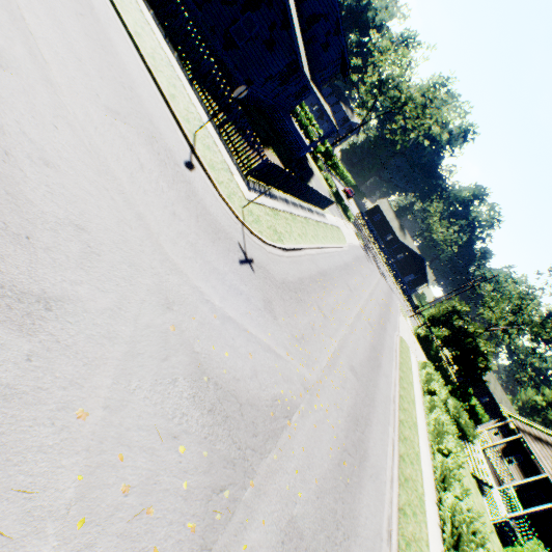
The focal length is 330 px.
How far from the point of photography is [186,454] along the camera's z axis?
4.88m

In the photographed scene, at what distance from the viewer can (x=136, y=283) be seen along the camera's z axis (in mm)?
5743

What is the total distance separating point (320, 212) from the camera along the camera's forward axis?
26.0 metres

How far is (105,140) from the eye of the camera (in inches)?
279

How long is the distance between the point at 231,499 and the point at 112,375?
2643 mm

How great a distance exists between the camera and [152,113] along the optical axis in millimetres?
9672

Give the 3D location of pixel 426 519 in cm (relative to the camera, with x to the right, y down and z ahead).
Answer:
(528, 846, 1149)

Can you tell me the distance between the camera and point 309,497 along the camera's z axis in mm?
6778

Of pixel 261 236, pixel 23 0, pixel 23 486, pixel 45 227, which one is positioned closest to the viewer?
pixel 23 486

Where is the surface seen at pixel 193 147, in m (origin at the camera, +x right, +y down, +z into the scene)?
(-2.63, -4.14, 10.77)

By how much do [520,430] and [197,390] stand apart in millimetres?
32594

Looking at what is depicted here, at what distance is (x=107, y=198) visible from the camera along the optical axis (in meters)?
6.21

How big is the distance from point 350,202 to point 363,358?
2113 inches

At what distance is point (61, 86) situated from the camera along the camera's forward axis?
6.78m

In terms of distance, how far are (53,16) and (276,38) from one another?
1490cm

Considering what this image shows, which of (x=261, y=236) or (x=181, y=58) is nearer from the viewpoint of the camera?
(x=261, y=236)

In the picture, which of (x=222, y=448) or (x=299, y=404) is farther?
(x=299, y=404)

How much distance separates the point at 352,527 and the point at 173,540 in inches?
203

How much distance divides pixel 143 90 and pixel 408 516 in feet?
50.0

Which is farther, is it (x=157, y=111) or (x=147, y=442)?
(x=157, y=111)

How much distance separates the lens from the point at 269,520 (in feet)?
18.3

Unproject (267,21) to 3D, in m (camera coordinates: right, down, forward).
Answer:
(-0.47, -14.84, 19.09)

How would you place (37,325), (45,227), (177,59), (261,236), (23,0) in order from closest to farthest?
(37,325) < (45,227) < (23,0) < (261,236) < (177,59)
